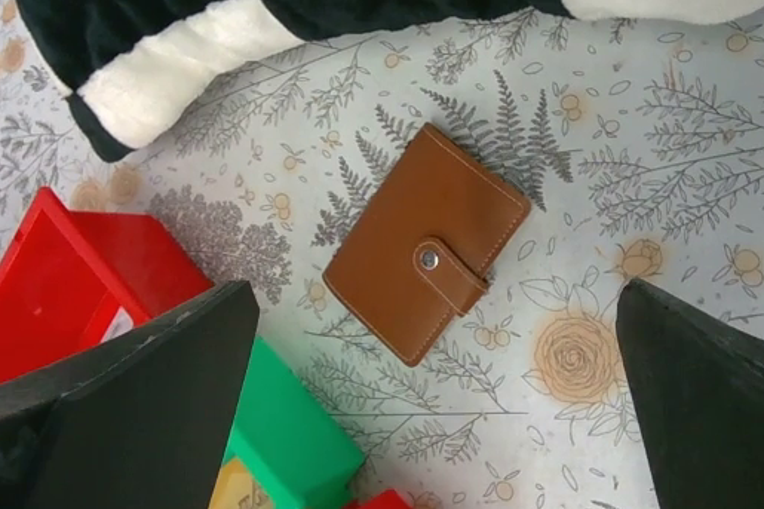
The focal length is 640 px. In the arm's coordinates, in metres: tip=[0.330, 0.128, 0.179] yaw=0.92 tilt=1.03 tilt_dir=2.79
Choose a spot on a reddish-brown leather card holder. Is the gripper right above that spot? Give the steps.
Reddish-brown leather card holder: pixel (445, 212)
Going straight down, the gripper lands at: (598, 283)
Gap right in the image ~ -0.071 m
Gap up in the image ~ 0.035 m
Image right, in the arm's axes = (cos(yaw), sin(yaw)) = (cos(0.92), sin(0.92)) = (0.606, 0.796)
Image up, in the arm's axes = (-sin(yaw), cos(yaw)) = (-0.796, 0.606)
Move = gap right * image right + gap up * image up = -0.071 * (0.606, 0.796) + 0.035 * (-0.796, 0.606) = (-0.071, -0.035) m
Goal = tip + move = (0.330, 0.128) + (-0.071, -0.035) = (0.259, 0.093) m
Distance to move = sqrt((-0.071)**2 + (-0.035)**2) = 0.079 m
Lined up (within 0.02 m)? 0.079 >= 0.02, so no
